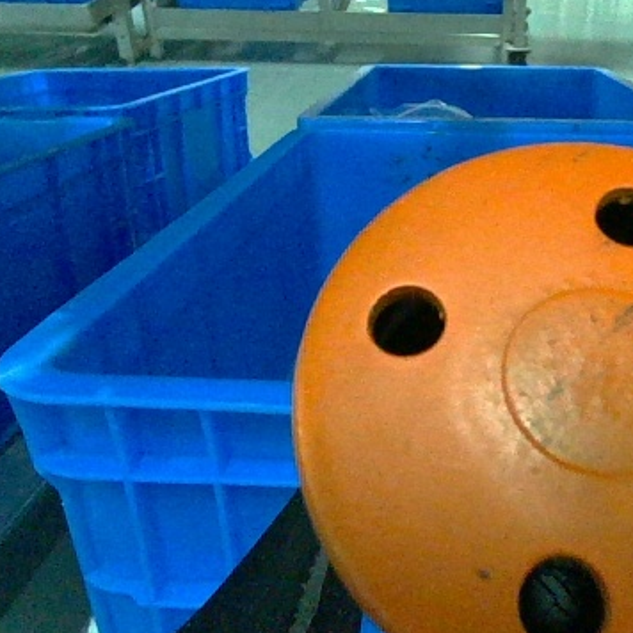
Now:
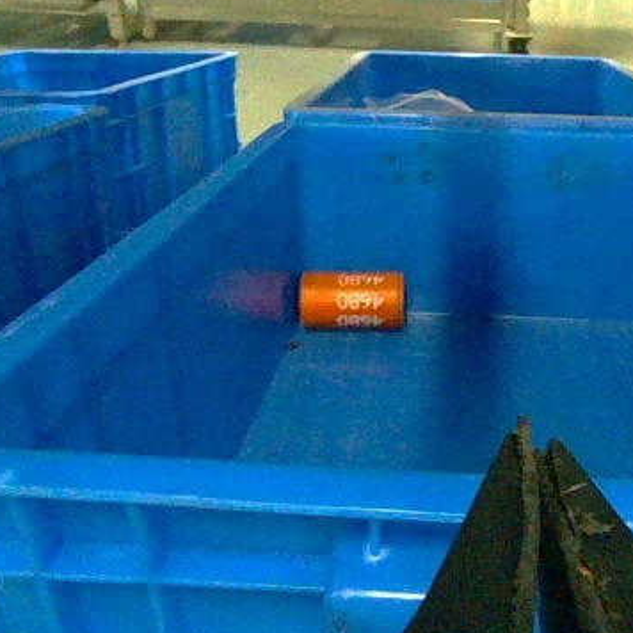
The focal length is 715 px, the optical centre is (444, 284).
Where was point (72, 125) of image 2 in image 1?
[103, 135]
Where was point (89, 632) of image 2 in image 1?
[164, 531]
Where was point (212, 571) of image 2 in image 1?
[267, 472]
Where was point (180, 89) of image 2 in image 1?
[196, 103]
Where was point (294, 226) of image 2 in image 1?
[309, 225]
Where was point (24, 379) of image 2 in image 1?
[100, 332]
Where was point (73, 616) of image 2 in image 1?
[152, 515]
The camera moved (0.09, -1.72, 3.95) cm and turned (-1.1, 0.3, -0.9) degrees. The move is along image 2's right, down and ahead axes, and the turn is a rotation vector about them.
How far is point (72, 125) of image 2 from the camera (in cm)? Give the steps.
Same point in image 1: (103, 135)
Lens distortion: small
Without the rotation = (103, 135) rotated by (1.1, -0.3, 0.9) degrees = (99, 115)
Disparity in x = 99 - 72 = 27 px
Pixels from centre = 99 - 444 = -345 px
Depth = (focal length * move right - pixels from centre * move ahead) / disparity = (715 * 0.09 - (-345) * 3.95) / 27 = (64.35 - (-1362.75)) / 27 = 1427.1 / 27 = 52.9 cm
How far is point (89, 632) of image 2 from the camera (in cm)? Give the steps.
Same point in image 1: (164, 531)
Lens distortion: small
Without the rotation = (164, 531) rotated by (1.1, -0.3, 0.9) degrees = (158, 512)
Disparity in y = 512 - 632 = -120 px
Pixels from centre = 512 - 284 = 228 px
Depth = (focal length * move down - pixels from centre * move ahead) / disparity = (715 * (-1.72) - 228 * 3.95) / (-120) = (-1229.8 - 900.6) / (-120) = -2130.4 / (-120) = 17.8 cm
